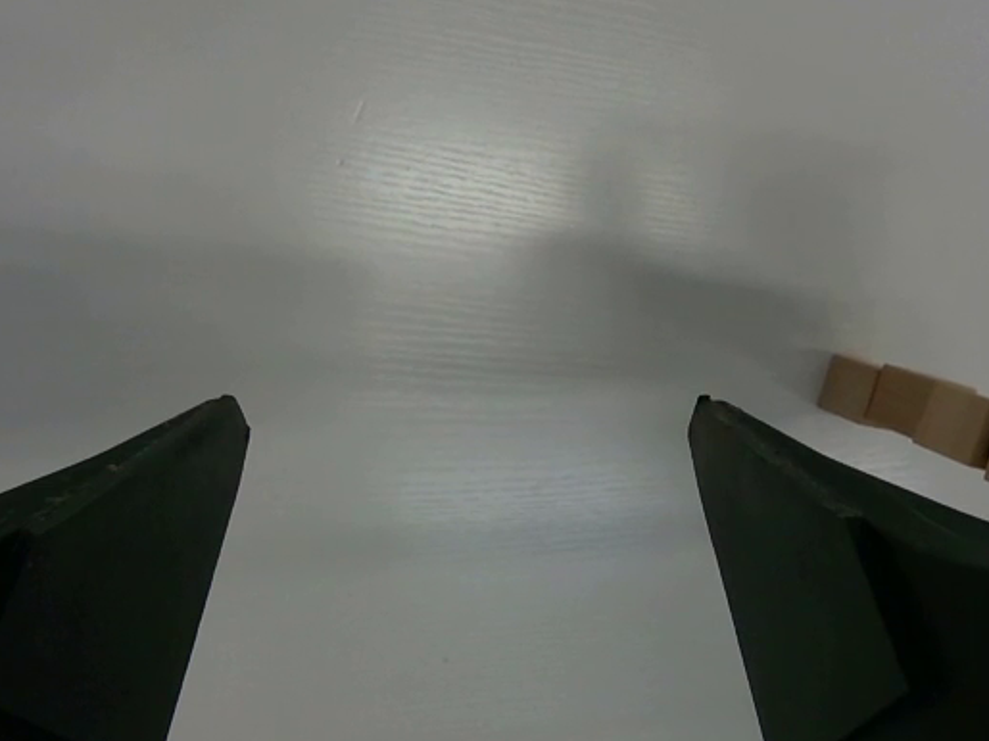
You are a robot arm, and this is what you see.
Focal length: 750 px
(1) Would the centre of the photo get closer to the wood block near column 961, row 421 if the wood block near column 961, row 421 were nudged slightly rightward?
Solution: no
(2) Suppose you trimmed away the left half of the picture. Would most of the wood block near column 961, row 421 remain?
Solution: yes
